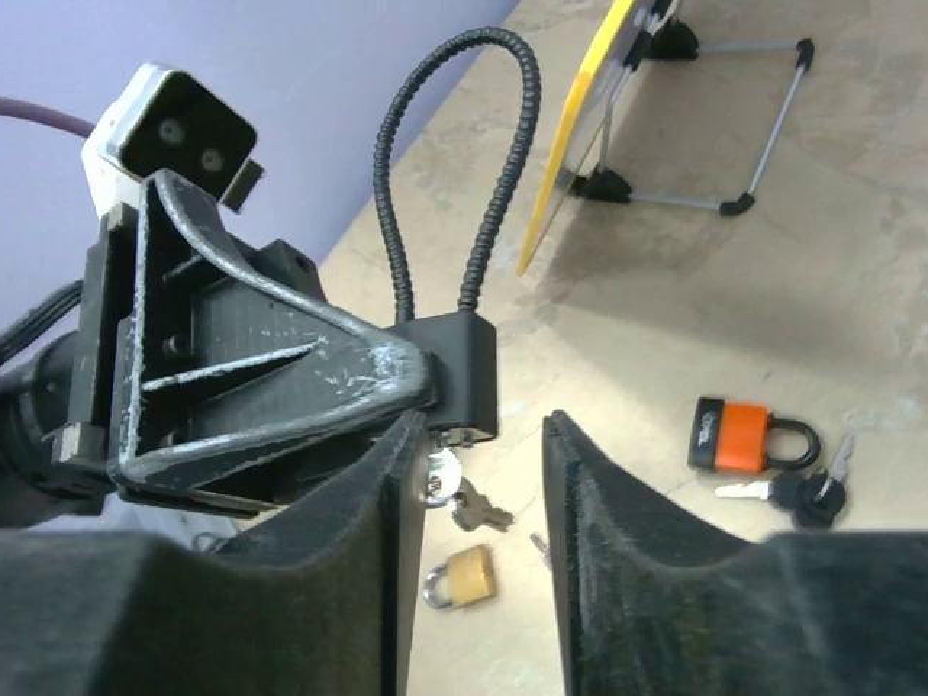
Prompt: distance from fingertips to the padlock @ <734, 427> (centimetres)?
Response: 27.9

